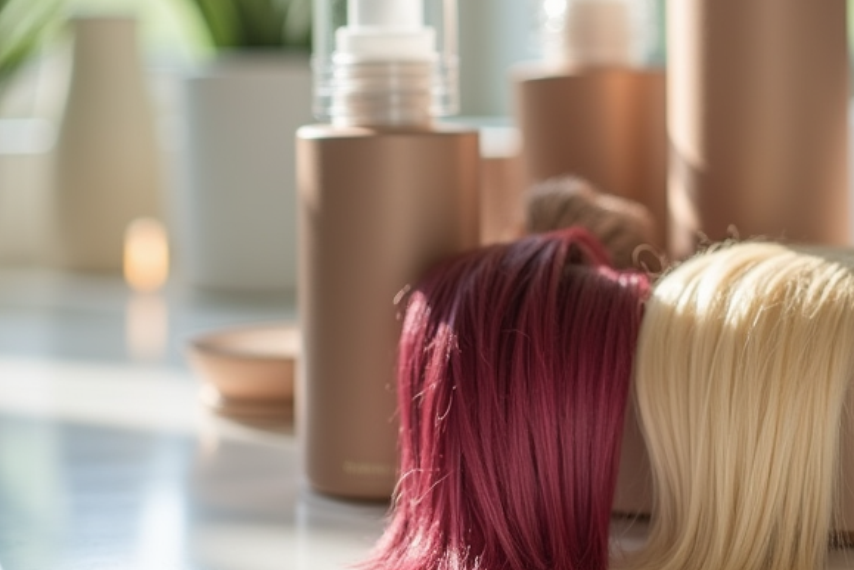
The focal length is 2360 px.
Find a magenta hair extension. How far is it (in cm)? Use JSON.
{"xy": [512, 417], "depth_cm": 59.2}
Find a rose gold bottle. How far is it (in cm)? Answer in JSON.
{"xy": [375, 198], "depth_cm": 63.4}
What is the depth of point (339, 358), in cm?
63.8
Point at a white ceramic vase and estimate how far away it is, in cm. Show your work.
Pixel: (105, 146)
Edge pixels: (99, 270), (111, 16)
Apparent size = sqrt((111 - 99)^2 + (270 - 16)^2) = 254 px
Real size ≈ 13.4 cm
Depth = focal length * real size / apparent size = 2360 * 13.4 / 254 = 124.5 cm
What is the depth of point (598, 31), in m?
0.774
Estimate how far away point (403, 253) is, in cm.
63.4
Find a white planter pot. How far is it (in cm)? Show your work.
Pixel: (242, 170)
Edge pixels: (232, 288), (251, 52)
Apparent size = sqrt((251 - 232)^2 + (288 - 52)^2) = 237 px
Real size ≈ 11.0 cm
Depth = focal length * real size / apparent size = 2360 * 11.0 / 237 = 109.5 cm
